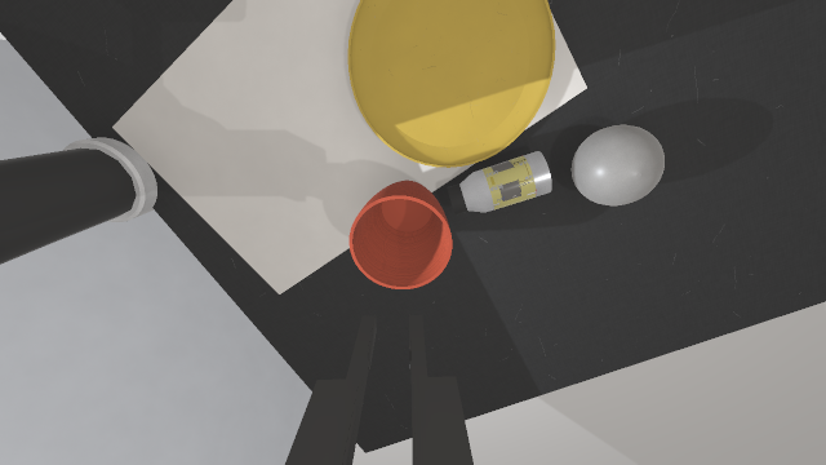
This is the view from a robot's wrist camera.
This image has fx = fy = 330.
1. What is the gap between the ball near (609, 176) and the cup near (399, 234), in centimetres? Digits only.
12.8
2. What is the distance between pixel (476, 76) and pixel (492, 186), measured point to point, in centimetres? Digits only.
10.5
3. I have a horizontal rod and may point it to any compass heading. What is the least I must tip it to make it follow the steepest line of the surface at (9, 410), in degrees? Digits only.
90
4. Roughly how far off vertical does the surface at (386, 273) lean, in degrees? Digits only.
3
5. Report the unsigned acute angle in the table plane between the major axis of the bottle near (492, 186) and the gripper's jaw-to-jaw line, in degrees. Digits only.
19
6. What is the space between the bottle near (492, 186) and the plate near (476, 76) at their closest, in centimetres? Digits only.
0.8
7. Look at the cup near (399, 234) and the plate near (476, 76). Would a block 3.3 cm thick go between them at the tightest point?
nope
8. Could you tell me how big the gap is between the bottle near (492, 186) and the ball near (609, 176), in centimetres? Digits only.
2.3
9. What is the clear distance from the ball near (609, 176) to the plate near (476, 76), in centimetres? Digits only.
5.1
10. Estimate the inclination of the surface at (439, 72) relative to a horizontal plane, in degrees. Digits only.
0
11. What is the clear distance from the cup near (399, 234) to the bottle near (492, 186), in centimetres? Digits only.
1.1
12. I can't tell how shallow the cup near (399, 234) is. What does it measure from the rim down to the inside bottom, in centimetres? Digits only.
9.7
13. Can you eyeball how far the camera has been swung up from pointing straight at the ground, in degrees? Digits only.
23
